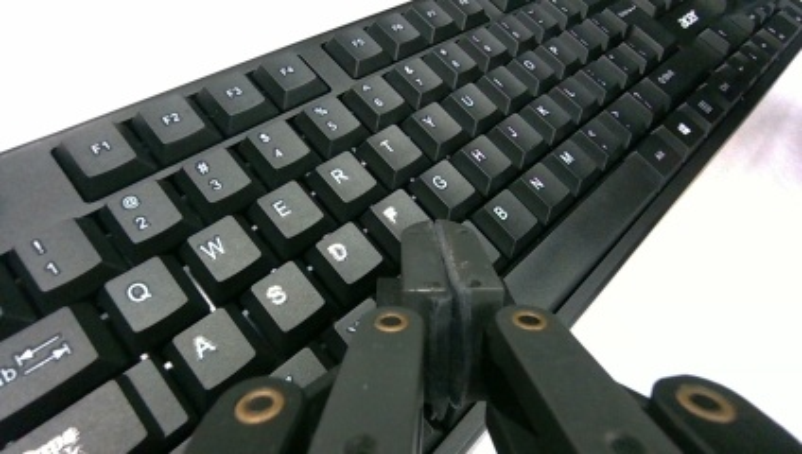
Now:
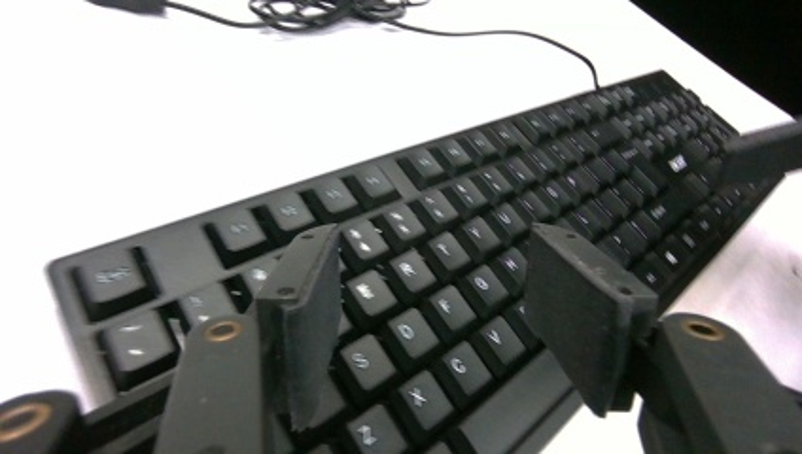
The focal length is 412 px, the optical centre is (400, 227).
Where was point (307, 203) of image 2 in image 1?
[199, 107]
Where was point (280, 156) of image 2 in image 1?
[181, 62]
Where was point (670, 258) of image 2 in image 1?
[683, 129]
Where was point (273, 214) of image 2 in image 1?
[151, 125]
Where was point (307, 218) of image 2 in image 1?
[197, 125]
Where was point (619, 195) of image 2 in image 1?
[615, 61]
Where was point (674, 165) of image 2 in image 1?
[683, 21]
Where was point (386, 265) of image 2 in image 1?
[312, 174]
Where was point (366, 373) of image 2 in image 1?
[285, 310]
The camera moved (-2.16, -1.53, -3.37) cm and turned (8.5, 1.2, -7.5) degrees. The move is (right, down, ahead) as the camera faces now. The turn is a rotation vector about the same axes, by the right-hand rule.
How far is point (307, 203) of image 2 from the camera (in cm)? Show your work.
In image 1: (199, 107)
Lens distortion: small
Corrected for the turn = (199, 107) rotated by (-8.5, -1.2, 7.5) degrees = (209, 145)
Parallax in x = 209 − 307 = -98 px
Pixels from centre = 209 − 400 = -191 px
Depth = (focal length × move right − pixels from centre × move ahead) ÷ parallax = (412 × (-2.16) − (-191) × (-3.37)) ÷ (-98) = (-889.92 − 643.67) ÷ (-98) = -1533.59 ÷ (-98) = 15.6 cm
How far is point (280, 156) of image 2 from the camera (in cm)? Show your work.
In image 1: (181, 62)
Lens distortion: small
Corrected for the turn = (181, 62) rotated by (-8.5, -1.2, 7.5) degrees = (200, 102)
Parallax in x = 200 − 280 = -80 px
Pixels from centre = 200 − 400 = -200 px
Depth = (focal length × move right − pixels from centre × move ahead) ÷ parallax = (412 × (-2.16) − (-200) × (-3.37)) ÷ (-80) = (-889.92 − 674) ÷ (-80) = -1563.92 ÷ (-80) = 19.5 cm
